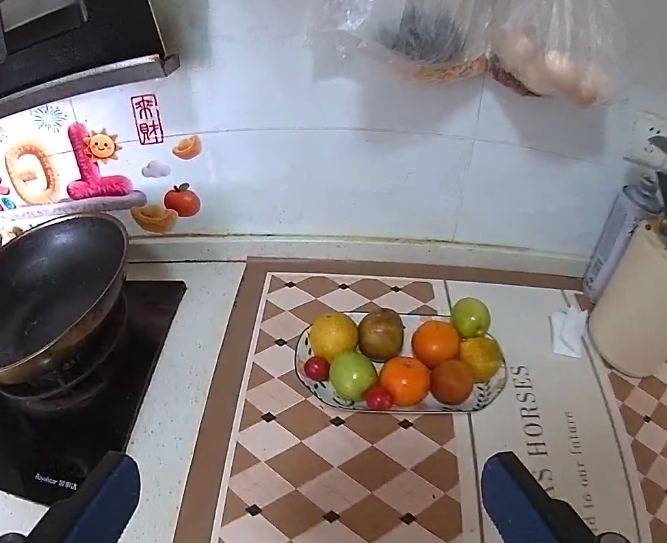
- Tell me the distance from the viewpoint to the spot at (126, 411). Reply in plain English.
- Maybe 18.4 in.
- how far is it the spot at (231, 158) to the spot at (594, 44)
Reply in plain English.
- Roughly 20.3 in.
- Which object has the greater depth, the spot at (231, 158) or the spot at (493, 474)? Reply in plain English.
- The spot at (231, 158) is more distant.
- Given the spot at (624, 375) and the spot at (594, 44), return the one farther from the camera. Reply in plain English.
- The farther one is the spot at (624, 375).
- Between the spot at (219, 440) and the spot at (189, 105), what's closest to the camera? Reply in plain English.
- The nearer one is the spot at (219, 440).
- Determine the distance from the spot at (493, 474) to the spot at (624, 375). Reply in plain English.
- I'd say 23.8 in.
